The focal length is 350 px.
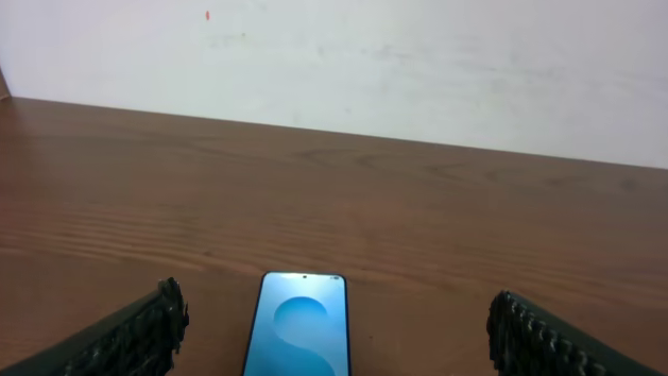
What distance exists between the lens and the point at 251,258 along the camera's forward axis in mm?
334

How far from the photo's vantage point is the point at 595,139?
24.49 inches

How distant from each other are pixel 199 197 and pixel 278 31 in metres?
0.29

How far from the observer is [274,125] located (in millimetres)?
611

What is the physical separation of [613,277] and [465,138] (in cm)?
32.5

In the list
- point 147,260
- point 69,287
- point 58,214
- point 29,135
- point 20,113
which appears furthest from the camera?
point 20,113

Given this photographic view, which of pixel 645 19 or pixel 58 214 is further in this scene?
pixel 645 19

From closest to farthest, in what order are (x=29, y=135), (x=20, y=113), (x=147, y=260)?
1. (x=147, y=260)
2. (x=29, y=135)
3. (x=20, y=113)

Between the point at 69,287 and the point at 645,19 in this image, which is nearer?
the point at 69,287

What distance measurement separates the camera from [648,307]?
0.33 m

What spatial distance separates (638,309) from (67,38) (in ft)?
2.72

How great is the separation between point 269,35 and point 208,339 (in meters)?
0.45

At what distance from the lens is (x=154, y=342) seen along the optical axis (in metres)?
0.09

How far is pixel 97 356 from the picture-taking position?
68 mm

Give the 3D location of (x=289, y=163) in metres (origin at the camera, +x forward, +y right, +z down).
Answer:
(0.504, -0.065, -0.036)

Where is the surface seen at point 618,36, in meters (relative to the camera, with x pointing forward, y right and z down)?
(0.533, 0.448, -0.238)

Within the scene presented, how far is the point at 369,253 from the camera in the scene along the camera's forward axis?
14.07 inches

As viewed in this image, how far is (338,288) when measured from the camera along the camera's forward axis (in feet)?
0.99

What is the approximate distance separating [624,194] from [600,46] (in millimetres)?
240

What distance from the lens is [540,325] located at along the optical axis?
0.252ft

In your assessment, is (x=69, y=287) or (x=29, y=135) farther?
(x=29, y=135)

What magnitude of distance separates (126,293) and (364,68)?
45.2cm

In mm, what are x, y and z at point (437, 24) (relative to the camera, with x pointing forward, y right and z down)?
(526, 158, -250)
